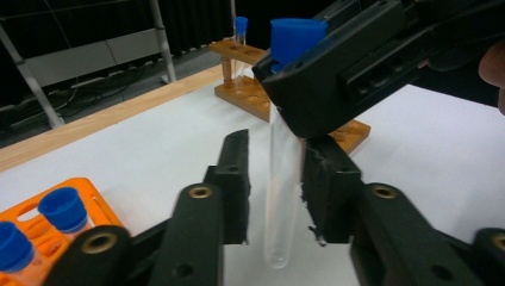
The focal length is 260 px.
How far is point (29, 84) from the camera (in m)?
1.290
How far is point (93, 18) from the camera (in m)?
1.650
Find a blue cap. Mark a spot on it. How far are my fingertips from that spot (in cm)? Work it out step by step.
Where the fingertips would meet: pixel (276, 158), depth ≈ 11.2 cm
Blue cap: pixel (62, 209), depth ≈ 11.7 cm
Ahead = object depth - fingertip depth = 11.7 - 11.2 = 0.5 cm
Right of the fingertips ≈ -9.7 cm
Down from the fingertips ≈ 2.3 cm
Distance = √(ahead² + right² + down²) = √(0.5² + (-9.7)² + 2.3²) = 10.0 cm
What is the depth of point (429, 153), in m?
0.312
